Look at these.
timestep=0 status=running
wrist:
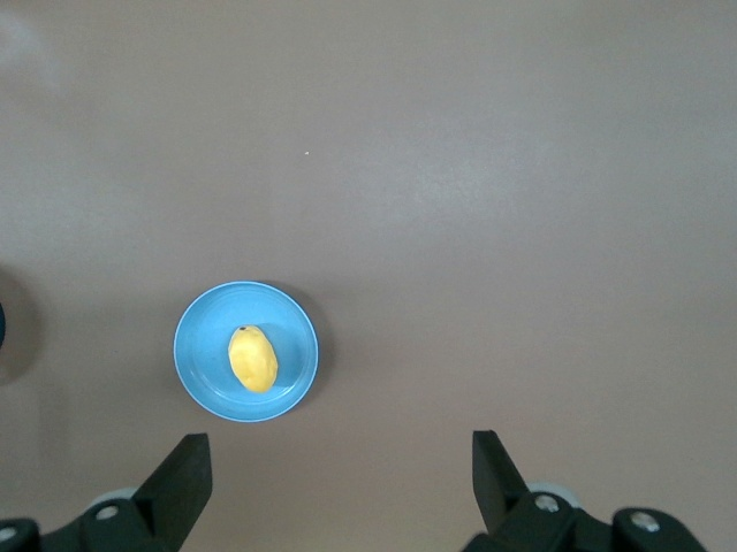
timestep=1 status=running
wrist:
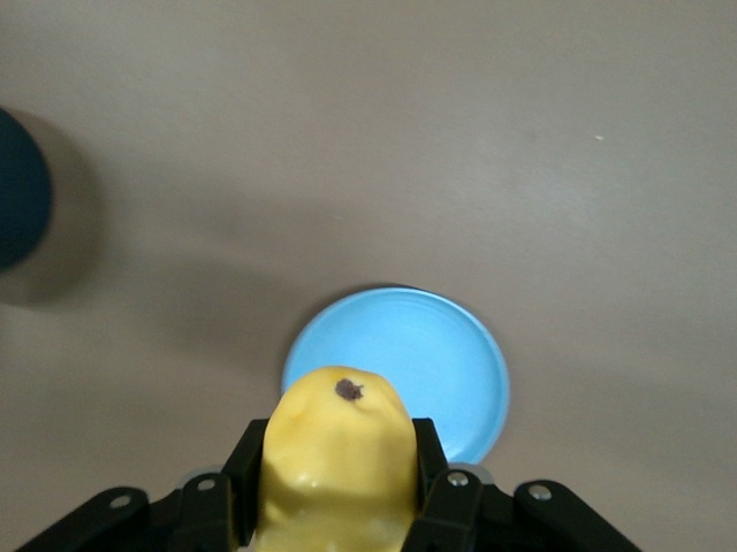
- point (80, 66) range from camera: 14.5 inches
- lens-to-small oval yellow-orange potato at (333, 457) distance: 4.8 inches
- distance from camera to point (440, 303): 15.3 inches
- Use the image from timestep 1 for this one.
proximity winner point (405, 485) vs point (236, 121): Point (405, 485)
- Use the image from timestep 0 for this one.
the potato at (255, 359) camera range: 22.4 inches
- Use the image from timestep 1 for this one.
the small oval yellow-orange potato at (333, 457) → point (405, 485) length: 0.9 inches
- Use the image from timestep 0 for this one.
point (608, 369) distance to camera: 24.8 inches
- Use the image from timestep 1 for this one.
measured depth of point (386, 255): 15.5 inches
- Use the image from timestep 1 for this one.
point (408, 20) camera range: 14.0 inches
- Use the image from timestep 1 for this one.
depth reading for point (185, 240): 15.5 inches
